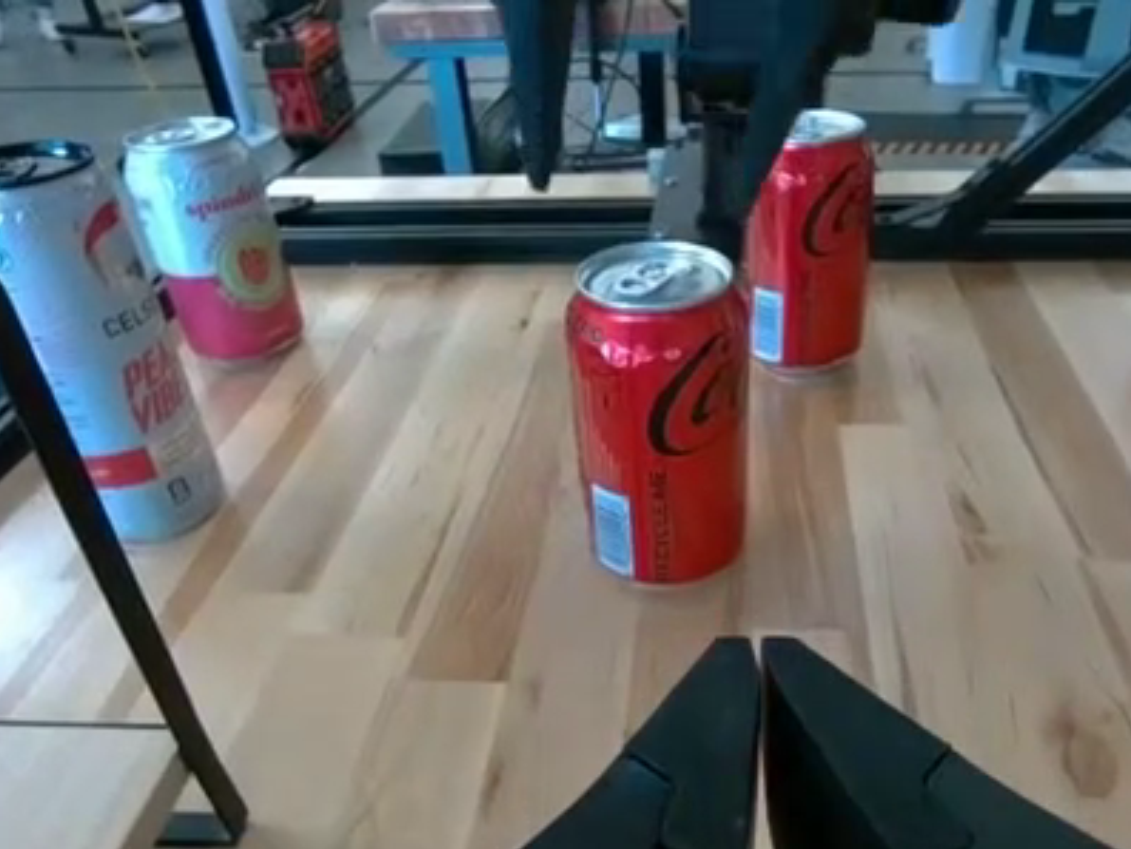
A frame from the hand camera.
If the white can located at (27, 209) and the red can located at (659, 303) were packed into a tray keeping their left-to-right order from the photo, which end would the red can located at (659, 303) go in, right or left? Right.
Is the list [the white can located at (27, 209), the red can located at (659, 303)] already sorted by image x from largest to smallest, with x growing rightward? No.
